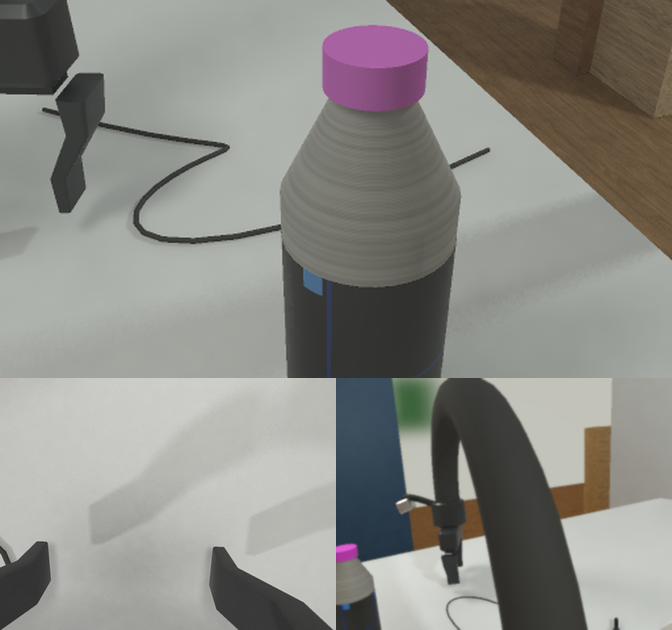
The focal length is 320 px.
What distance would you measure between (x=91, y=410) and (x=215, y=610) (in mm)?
134

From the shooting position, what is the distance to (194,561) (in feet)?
0.594

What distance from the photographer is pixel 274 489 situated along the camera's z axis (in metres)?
0.167

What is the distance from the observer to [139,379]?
0.148 m

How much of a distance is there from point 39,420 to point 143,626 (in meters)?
0.134

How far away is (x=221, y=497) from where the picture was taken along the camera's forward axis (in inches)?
6.61

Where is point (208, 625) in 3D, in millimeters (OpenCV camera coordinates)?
(25, 74, 196)

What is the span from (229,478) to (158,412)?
0.049 metres

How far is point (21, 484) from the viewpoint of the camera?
16.5 centimetres

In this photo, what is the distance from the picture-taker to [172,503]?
0.554 ft

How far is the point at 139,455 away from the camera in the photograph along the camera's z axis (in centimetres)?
16.0

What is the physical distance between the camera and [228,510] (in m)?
0.171

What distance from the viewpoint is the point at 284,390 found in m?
0.151

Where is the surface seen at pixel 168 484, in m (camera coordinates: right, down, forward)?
(0.000, -0.010, 0.165)

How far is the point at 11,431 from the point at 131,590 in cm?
11.0

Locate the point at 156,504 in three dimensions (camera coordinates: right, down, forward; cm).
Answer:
(-0.6, 0.0, 16.9)
